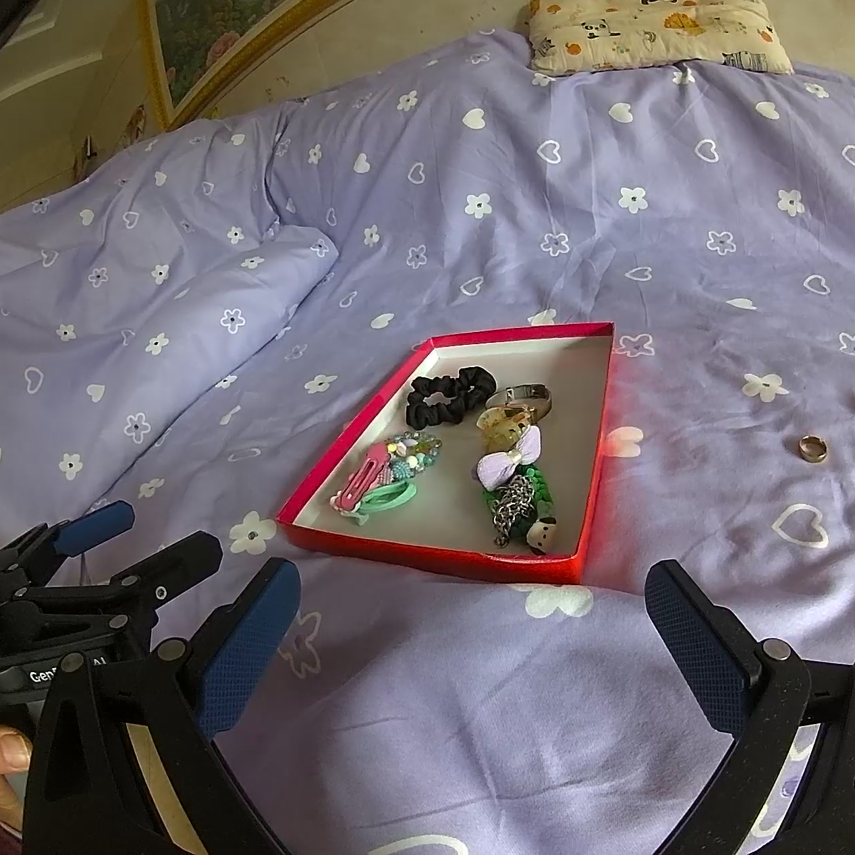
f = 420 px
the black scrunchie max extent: 3.3 inches
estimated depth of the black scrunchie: 15.4 inches
